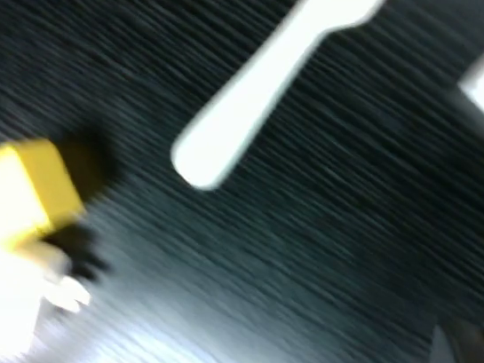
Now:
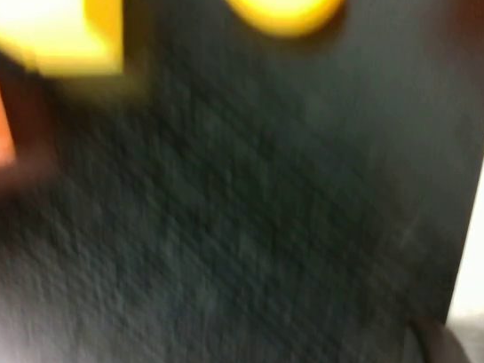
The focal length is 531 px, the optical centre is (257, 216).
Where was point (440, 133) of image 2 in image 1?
out of view
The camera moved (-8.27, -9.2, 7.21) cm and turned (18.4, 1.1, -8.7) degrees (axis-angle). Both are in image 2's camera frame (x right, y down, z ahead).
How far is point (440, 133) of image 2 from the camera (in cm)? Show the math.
Match in image 1: out of view, so can't triangulate
Estimated depth ≈ 21.6 cm
